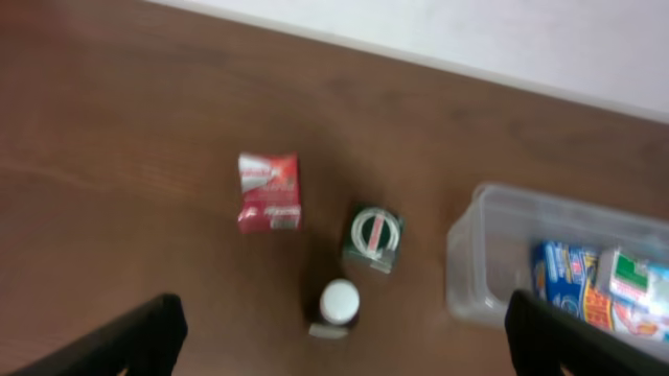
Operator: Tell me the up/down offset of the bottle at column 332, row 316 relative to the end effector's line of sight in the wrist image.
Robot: down: 132 millimetres
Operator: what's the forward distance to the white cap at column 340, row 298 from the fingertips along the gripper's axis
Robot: 132 millimetres
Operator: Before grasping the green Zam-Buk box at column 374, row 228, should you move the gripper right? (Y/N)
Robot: Y
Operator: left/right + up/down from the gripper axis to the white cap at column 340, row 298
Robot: right: 3 millimetres; down: 124 millimetres
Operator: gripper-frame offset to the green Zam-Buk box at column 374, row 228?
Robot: right: 43 millimetres; down: 142 millimetres; forward: 263 millimetres
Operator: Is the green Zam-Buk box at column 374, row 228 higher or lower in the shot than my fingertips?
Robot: higher
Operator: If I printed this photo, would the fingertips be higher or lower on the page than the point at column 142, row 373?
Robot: higher
